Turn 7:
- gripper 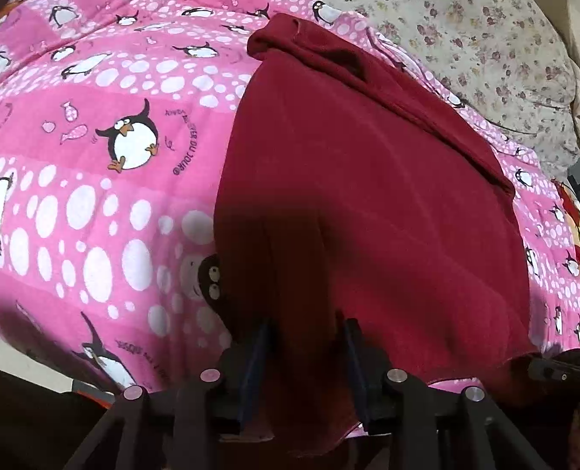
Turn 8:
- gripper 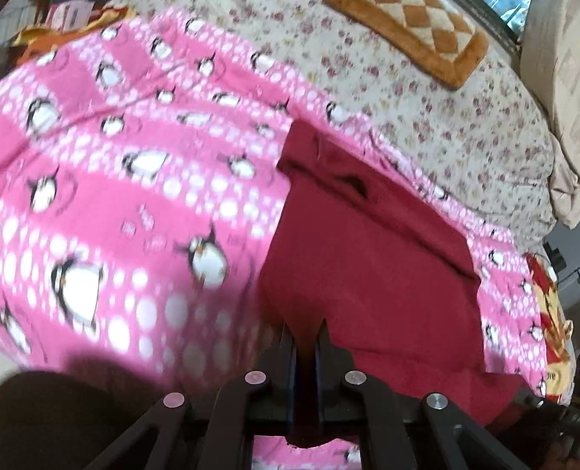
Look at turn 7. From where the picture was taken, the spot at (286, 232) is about 11.9 cm away.
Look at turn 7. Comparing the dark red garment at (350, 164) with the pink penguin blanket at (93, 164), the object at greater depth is the dark red garment.
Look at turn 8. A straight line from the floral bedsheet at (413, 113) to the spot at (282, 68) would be 32.2 cm long.
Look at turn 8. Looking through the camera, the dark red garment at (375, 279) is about 28.0 cm away.
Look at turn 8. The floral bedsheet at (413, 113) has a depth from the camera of 53.5 cm.
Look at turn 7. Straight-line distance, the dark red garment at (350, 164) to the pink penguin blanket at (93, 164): 16.2 cm.
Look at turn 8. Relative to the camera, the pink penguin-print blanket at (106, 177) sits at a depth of 20.8 cm.
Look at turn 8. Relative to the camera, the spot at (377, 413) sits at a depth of 5.6 cm.
